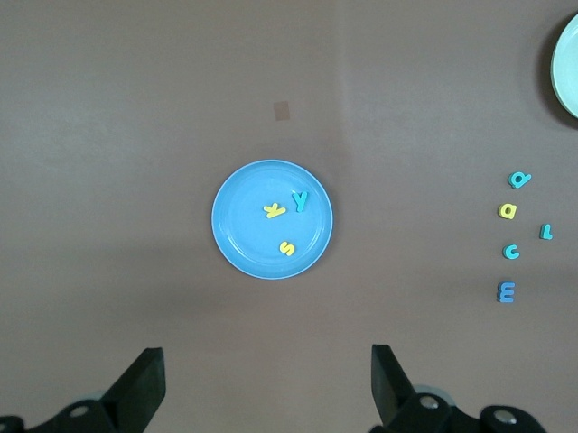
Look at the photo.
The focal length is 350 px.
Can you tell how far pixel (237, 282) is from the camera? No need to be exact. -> 61 cm
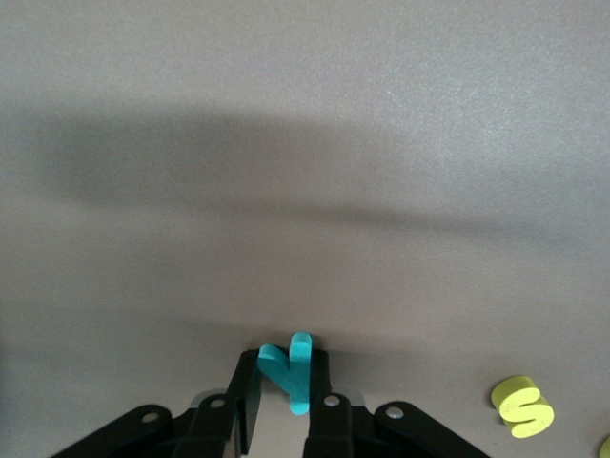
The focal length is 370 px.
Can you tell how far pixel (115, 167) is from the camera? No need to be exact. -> 13 cm
